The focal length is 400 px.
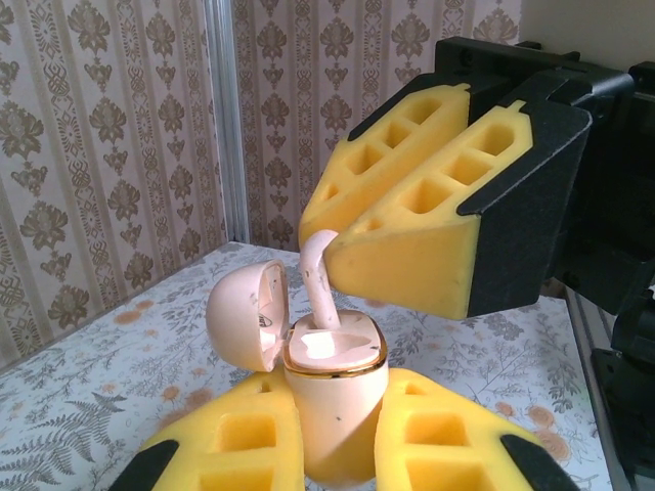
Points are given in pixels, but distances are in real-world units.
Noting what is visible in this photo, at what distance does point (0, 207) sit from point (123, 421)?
0.333 meters

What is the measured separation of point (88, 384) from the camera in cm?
50.1

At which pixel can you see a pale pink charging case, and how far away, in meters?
(338, 408), 0.074 meters

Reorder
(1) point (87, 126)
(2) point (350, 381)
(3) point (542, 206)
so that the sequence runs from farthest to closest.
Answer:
(1) point (87, 126)
(3) point (542, 206)
(2) point (350, 381)

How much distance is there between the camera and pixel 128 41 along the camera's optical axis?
2.157 feet

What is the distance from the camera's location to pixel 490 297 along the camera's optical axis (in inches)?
4.27

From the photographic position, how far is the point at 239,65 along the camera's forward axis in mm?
851

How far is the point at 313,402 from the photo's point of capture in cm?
7.5

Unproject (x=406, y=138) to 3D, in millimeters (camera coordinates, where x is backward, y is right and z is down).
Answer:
(-116, 22, -31)

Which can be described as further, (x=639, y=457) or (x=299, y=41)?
(x=299, y=41)

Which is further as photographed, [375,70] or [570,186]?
[375,70]

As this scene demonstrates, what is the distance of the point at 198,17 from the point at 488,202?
882 mm

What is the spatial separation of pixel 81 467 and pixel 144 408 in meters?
0.083

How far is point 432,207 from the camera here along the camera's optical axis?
0.102 meters

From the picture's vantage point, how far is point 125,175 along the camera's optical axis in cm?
69.3

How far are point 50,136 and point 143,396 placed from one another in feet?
1.291

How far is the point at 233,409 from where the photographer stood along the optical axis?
0.232 ft

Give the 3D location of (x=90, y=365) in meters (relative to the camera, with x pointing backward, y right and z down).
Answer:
(-0.532, -0.324, 0.161)
